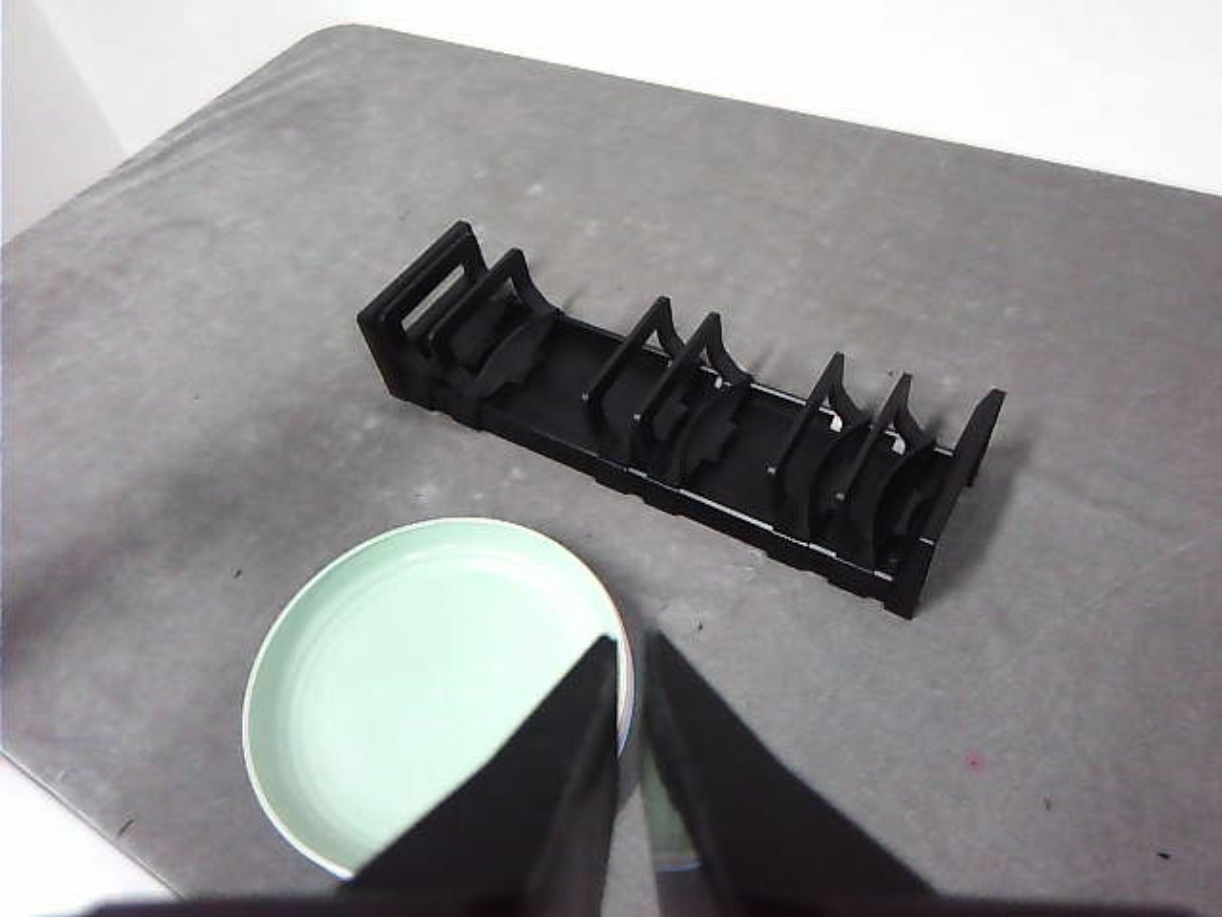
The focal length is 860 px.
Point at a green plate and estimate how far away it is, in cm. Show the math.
Pixel: (417, 650)
Edges: (246, 759), (605, 594)
Size in the image = sqrt((605 - 246)**2 + (759 - 594)**2) = 395 px
Actual size ~ 21.0 cm
Depth = focal length * actual size / size in the image = 860 * 21.0 / 395 = 45.7 cm
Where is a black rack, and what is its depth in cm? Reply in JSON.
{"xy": [842, 491], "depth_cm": 46.6}
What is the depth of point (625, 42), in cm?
88.1
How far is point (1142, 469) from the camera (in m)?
0.543
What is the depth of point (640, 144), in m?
0.824
